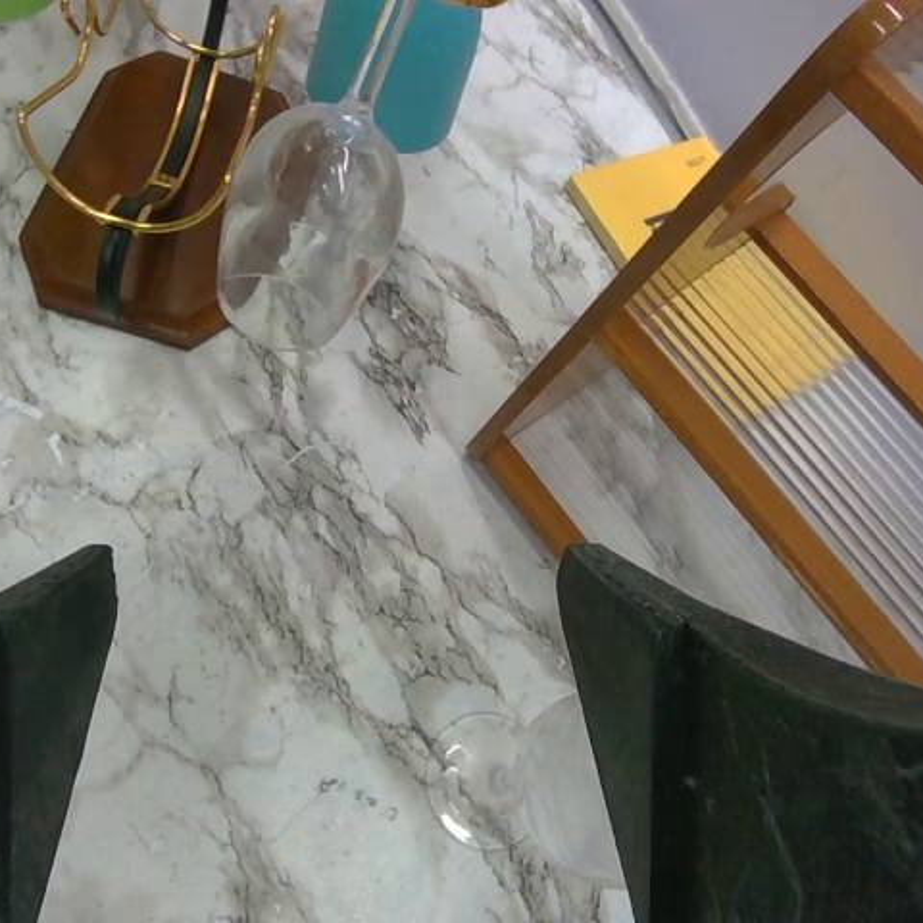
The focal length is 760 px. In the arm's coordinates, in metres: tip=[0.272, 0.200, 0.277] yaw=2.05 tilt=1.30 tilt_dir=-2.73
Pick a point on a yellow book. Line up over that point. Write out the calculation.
Yellow book: pixel (729, 316)
Going straight down, the gripper lands at: (228, 703)
Offset right in the image ≈ 0.242 m
Offset up in the image ≈ 0.189 m
Image right, in the arm's axes = (cos(yaw), sin(yaw)) = (cos(2.05), sin(2.05)) = (-0.461, 0.887)
Image up, in the arm's axes = (-sin(yaw), cos(yaw)) = (-0.887, -0.461)
Move = offset right × image right + offset up × image up = 0.242 × (-0.461, 0.887) + 0.189 × (-0.887, -0.461) = (-0.279, 0.128) m
New position = tip + move = (0.272, 0.200) + (-0.279, 0.128) = (-0.007, 0.328) m
Distance to move = √((-0.279)² + 0.128²) = 0.307 m
Lined up already (within 0.02 m)? 0.307 ≥ 0.02, so no
